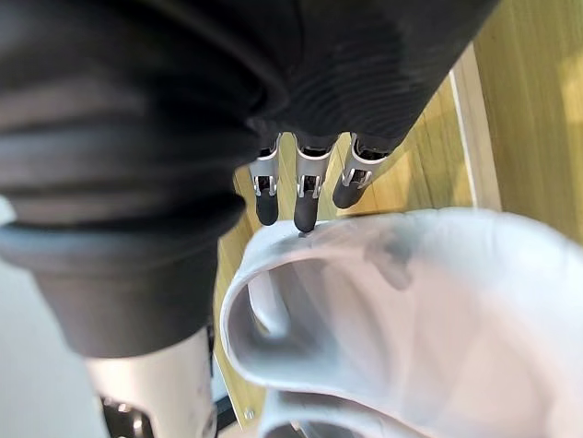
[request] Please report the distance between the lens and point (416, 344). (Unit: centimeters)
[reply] Depth: 15.7 cm.
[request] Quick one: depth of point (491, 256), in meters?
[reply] It's roughly 0.147 m from the lens.
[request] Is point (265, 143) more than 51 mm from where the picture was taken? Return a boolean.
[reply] true
